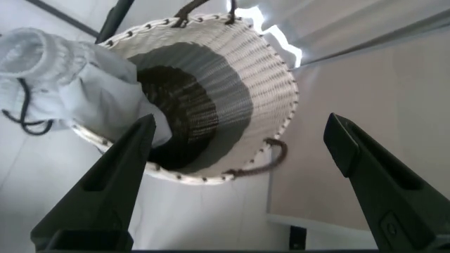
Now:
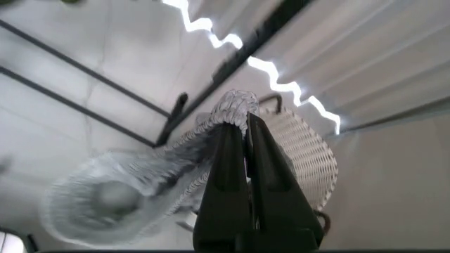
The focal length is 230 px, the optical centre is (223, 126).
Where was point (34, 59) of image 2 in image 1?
out of view
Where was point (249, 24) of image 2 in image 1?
out of view
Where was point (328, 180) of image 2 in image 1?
[286, 108]
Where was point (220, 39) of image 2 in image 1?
out of view
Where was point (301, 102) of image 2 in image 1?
[262, 32]
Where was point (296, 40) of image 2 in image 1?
out of view
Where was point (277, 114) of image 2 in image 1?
[229, 25]
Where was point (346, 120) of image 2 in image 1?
[308, 53]
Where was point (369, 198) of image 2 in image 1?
[324, 130]
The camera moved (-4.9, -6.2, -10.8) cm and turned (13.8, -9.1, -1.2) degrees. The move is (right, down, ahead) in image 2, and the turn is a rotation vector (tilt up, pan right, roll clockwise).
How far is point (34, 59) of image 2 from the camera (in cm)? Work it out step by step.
Same point in image 1: out of view, so can't triangulate
Depth by eye ≈ 77.7 cm
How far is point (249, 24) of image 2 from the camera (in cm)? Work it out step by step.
Same point in image 1: out of view, so can't triangulate
Depth by eye ≈ 114.1 cm
